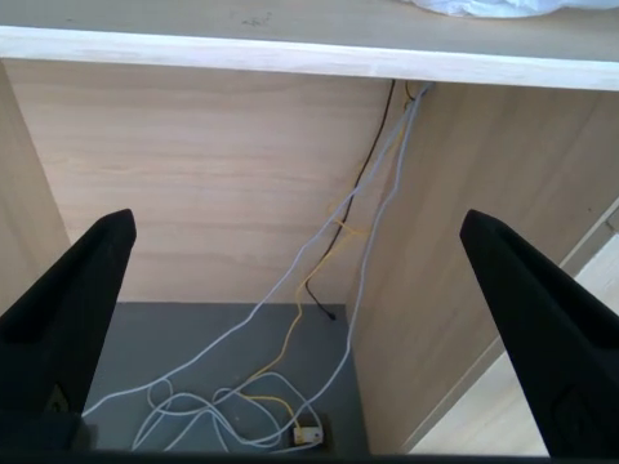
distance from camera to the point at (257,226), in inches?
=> Looks like 40.6 in.
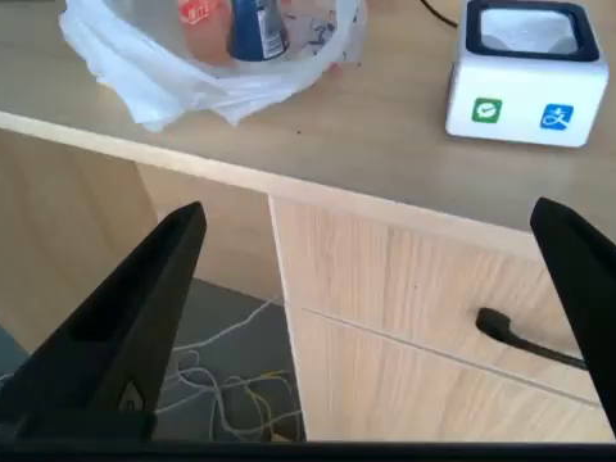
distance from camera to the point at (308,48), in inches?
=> Looks like 17.3 in.
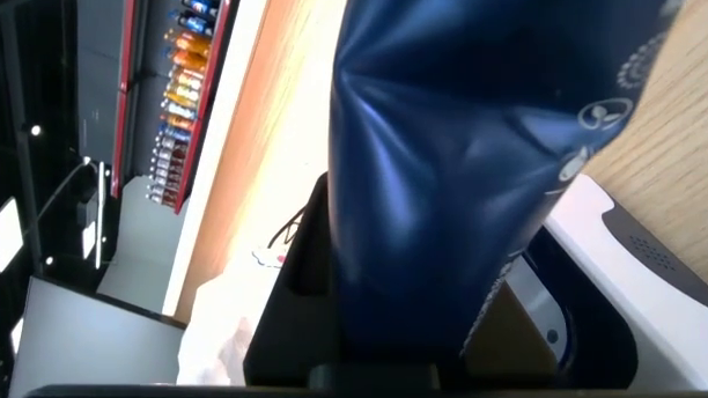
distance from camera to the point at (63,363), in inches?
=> Looks like 24.5 in.
